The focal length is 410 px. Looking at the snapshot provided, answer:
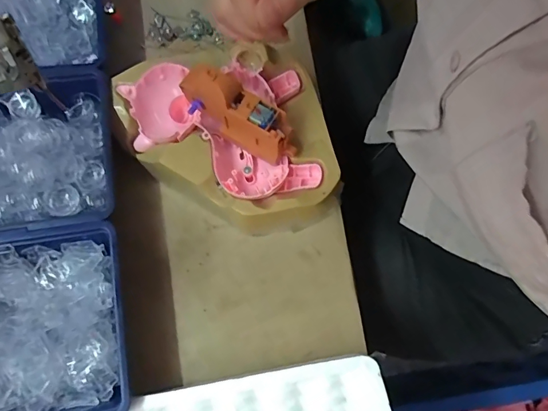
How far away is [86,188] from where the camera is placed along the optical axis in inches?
13.38

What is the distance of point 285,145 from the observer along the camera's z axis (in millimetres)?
340

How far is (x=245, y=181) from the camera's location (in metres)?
0.356

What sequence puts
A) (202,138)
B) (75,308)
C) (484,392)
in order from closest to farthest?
(75,308)
(202,138)
(484,392)

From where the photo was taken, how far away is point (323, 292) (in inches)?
14.11

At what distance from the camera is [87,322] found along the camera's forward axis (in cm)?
30.5

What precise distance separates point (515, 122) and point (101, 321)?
30.0 centimetres

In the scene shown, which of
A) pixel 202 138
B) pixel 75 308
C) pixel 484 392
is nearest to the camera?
pixel 75 308

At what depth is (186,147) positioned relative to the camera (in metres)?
0.351

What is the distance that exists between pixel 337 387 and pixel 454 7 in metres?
0.276

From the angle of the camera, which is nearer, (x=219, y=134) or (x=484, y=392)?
(x=219, y=134)

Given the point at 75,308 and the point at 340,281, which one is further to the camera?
the point at 340,281

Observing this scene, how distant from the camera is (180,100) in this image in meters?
0.378

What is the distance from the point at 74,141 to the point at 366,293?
30.7cm

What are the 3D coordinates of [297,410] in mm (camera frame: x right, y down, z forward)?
(17, 154, 313)

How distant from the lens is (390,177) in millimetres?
419

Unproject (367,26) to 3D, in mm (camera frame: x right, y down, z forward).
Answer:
(191, -365, 852)

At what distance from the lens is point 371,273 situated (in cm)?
42.2

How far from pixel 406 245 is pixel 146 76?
0.977 ft

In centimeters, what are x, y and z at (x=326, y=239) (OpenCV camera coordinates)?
(4.7, 3.1, 37.3)

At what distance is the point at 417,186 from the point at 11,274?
355 mm

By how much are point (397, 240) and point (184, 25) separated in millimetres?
320

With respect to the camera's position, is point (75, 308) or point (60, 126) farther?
point (60, 126)
